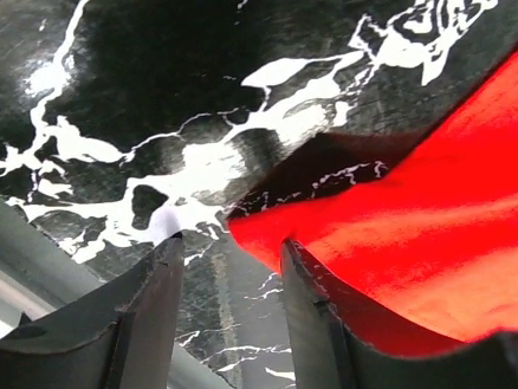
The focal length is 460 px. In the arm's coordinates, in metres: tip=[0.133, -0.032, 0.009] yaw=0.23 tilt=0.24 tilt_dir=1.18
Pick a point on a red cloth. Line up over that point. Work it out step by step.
Red cloth: pixel (481, 239)
Spot straight below the gripper: (227, 245)
Offset right in the image ≈ 0.091 m
Offset up in the image ≈ -0.006 m
Image right, in the arm's axes = (cos(yaw), sin(yaw)) = (cos(0.23), sin(0.23)) = (0.974, 0.228)
Image up, in the arm's axes = (-sin(yaw), cos(yaw)) = (-0.228, 0.974)
Move = offset right × image right + offset up × image up = 0.091 × (0.974, 0.228) + (-0.006) × (-0.228, 0.974) = (0.090, 0.015) m
Goal = tip + move = (0.133, -0.032) + (0.090, 0.015) = (0.223, -0.017) m
Distance to move = √(0.090² + 0.015²) = 0.091 m
Lined up already (within 0.02 m)? 0.091 ≥ 0.02, so no
